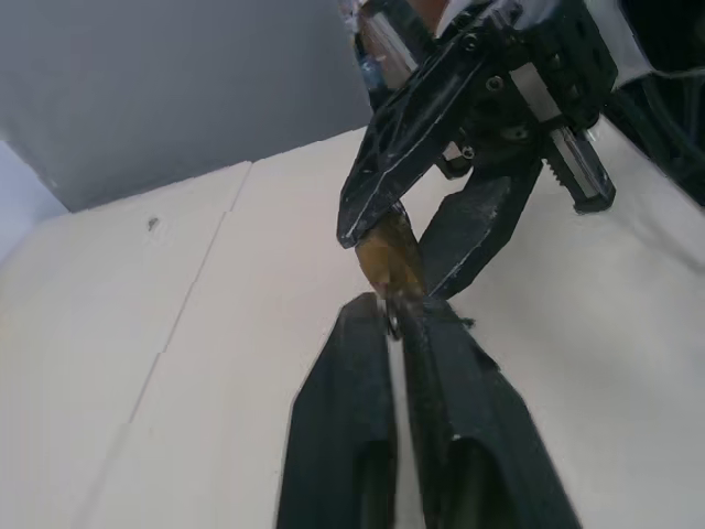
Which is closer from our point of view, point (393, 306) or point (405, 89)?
point (393, 306)

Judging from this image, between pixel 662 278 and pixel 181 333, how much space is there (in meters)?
0.325

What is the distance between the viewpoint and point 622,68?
0.132 metres

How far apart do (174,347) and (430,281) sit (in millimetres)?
265

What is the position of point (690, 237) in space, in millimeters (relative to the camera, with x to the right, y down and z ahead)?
(195, -17, 248)

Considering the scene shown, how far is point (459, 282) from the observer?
12.1cm

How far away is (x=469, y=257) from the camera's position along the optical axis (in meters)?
0.124

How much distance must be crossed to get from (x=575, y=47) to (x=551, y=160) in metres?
0.033

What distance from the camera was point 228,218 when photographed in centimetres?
46.9

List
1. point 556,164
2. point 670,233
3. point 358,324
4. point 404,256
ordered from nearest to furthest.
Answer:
point 358,324, point 404,256, point 556,164, point 670,233

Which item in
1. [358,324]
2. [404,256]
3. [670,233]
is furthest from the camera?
[670,233]

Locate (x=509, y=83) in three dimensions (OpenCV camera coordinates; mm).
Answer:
(47, -55, 129)

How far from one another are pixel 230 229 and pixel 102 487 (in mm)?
257

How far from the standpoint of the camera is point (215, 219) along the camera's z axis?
477 mm

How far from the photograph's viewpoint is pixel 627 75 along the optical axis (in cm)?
13.3

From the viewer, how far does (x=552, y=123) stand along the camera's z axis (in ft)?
0.441

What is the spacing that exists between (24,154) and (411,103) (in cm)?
83.2

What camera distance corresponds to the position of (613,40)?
130 millimetres

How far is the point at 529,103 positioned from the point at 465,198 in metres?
0.035

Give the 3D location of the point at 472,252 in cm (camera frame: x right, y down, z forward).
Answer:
(3.4, -0.4, 12.5)

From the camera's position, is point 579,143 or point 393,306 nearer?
point 393,306

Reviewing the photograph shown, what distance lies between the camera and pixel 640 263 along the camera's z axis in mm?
245
